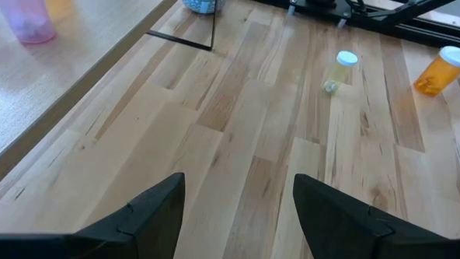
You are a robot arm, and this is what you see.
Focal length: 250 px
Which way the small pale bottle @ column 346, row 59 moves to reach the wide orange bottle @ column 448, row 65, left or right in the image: right.
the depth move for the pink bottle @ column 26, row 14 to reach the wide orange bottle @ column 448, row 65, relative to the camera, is farther
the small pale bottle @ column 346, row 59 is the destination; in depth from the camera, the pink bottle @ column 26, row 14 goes farther
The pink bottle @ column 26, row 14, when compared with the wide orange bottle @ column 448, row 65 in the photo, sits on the left.
